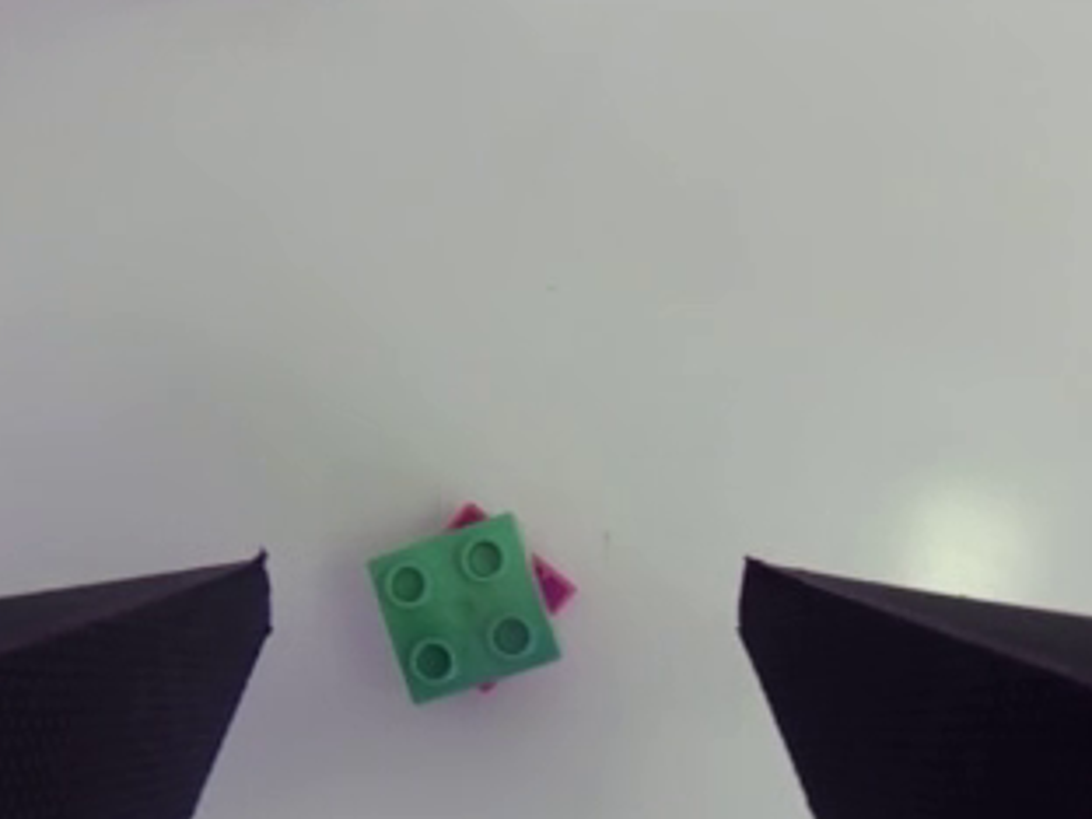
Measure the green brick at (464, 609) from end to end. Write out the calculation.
Real size ≈ 3.1 cm
Endpoints: (440, 537), (489, 683)
Size in pixels = sqrt((489 - 440)^2 + (683 - 537)^2) = 154 px
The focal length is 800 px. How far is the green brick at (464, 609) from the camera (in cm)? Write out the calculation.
Distance from the camera = focal length * real size / size in pixels = 800 * 3.1 / 154 = 16.1 cm
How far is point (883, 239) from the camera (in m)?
0.210
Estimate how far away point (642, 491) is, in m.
0.198
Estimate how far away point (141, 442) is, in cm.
21.6
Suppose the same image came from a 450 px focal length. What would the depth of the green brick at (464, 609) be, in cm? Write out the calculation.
Distance from the camera = focal length * real size / size in pixels = 450 * 3.1 / 154 = 9.1 cm
